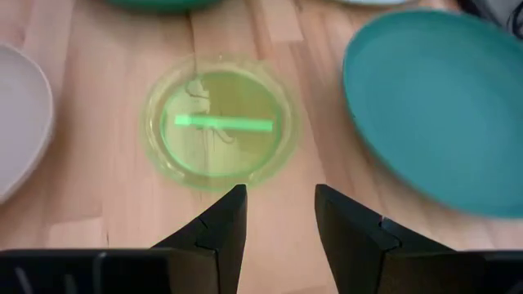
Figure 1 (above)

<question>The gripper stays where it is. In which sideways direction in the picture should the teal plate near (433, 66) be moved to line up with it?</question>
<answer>left</answer>
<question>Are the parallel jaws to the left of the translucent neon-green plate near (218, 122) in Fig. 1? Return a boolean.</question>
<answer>false</answer>
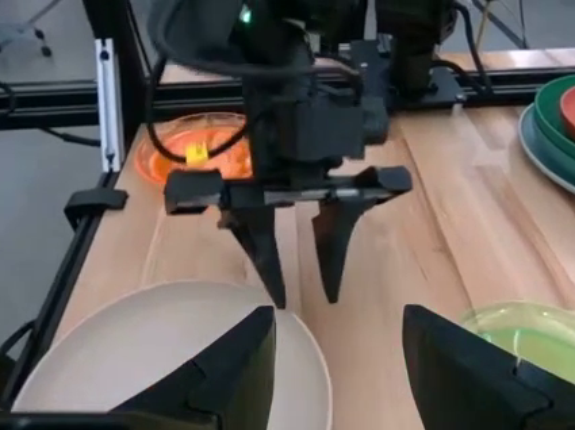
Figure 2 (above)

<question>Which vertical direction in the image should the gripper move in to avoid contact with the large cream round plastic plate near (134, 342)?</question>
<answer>up</answer>
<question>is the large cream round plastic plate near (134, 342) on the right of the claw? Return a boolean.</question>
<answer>false</answer>
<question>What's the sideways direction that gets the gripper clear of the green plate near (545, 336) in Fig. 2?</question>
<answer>left</answer>
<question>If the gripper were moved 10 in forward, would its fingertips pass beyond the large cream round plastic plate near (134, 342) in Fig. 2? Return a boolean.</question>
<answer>true</answer>
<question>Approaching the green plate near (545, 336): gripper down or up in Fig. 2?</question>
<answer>down</answer>
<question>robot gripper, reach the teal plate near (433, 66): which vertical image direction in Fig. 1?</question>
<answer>up</answer>
